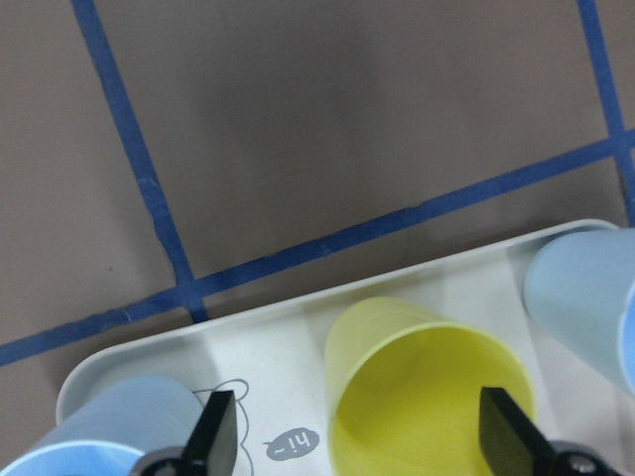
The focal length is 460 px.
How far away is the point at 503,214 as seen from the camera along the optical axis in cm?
24.3

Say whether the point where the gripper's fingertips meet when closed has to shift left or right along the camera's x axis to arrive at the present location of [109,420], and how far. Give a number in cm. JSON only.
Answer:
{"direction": "left", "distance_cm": 9.0}

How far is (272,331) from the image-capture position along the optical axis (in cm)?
23.4

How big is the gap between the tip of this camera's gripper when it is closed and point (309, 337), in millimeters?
79

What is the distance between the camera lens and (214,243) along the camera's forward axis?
228mm

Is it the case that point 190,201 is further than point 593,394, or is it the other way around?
point 593,394

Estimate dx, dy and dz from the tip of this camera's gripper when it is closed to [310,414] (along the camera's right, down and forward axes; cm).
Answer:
(-1.8, 3.4, 8.1)

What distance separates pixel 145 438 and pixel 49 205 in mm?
121

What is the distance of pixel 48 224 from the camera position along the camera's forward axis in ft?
0.711

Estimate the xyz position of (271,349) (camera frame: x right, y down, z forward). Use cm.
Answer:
(-2.5, 5.6, 23.5)

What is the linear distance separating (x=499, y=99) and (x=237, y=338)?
18.1 cm

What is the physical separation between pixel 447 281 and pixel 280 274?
0.087m

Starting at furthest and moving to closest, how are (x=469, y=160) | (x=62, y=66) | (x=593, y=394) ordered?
(x=593, y=394) → (x=469, y=160) → (x=62, y=66)

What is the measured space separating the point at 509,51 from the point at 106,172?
0.683 ft

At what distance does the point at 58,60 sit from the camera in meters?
0.208

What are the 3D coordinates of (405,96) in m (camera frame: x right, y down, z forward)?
(0.043, -0.072, 0.230)

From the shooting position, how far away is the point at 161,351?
22.8 centimetres

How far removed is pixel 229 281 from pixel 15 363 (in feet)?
0.360

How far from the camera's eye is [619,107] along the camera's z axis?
0.246m

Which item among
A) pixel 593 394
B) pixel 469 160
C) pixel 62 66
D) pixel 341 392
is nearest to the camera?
pixel 341 392

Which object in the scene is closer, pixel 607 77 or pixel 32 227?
pixel 32 227

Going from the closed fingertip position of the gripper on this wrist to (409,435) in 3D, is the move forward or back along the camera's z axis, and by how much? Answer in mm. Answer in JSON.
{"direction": "forward", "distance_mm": 46}

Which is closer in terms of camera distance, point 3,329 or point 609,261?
point 609,261

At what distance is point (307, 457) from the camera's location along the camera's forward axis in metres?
0.244

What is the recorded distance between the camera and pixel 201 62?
0.216 metres

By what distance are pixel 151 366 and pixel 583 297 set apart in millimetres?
199

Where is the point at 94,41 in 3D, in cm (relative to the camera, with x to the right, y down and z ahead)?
(-10.3, -9.1, 21.0)
